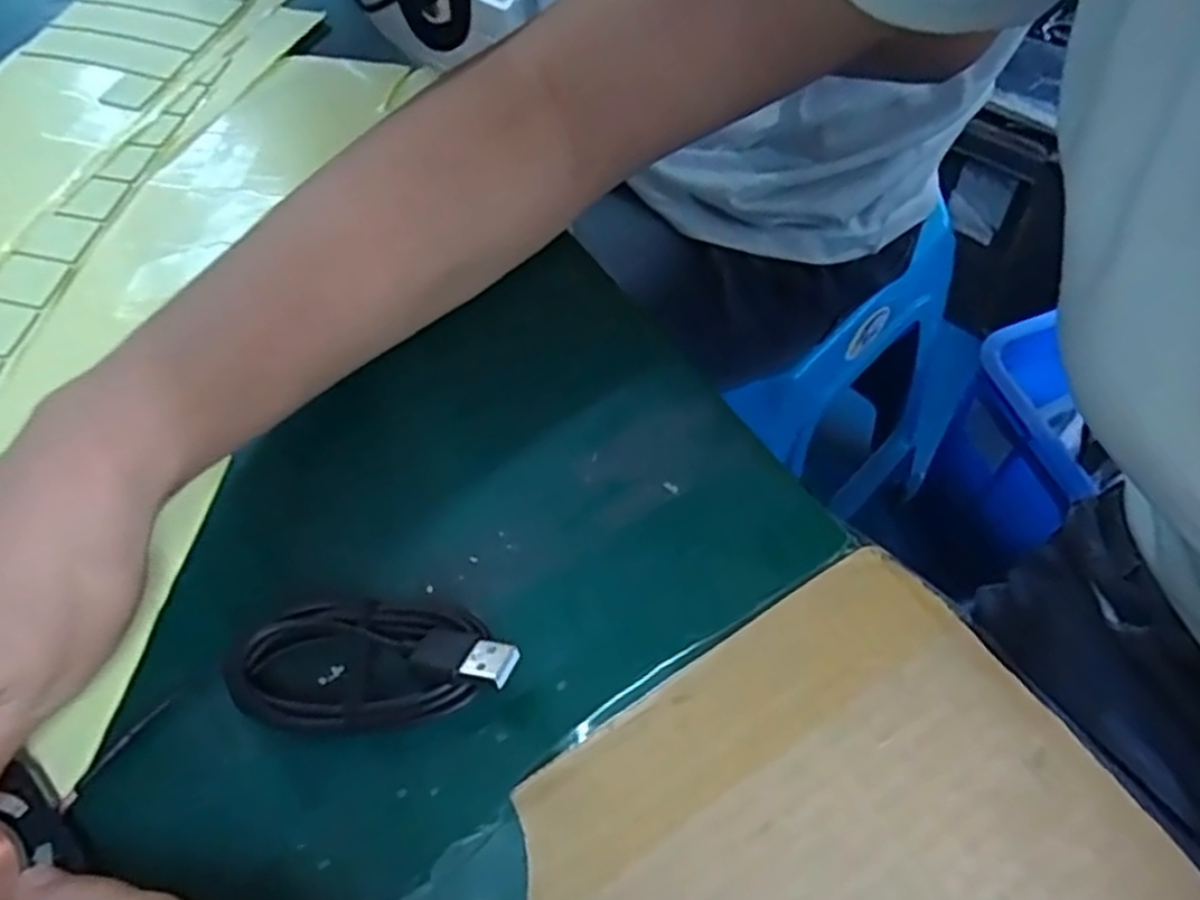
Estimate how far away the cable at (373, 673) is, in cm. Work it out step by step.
Edge pixels: (225, 671), (519, 658)
Physical span: about 8.4 cm
Span in the image = sqrt((519 - 225)^2 + (671 - 658)^2) = 294 px
Focal length: about 810 px
Depth = focal length * physical span / span in the image = 810 * 8.4 / 294 = 23.1 cm
